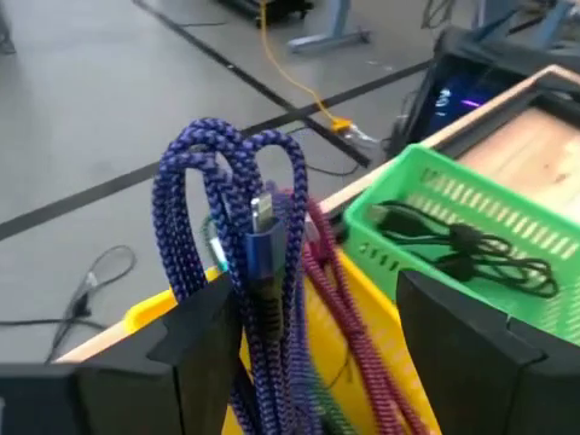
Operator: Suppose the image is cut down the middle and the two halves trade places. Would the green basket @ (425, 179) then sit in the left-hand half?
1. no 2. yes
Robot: 2
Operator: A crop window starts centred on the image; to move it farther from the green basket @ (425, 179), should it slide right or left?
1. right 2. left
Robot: 2
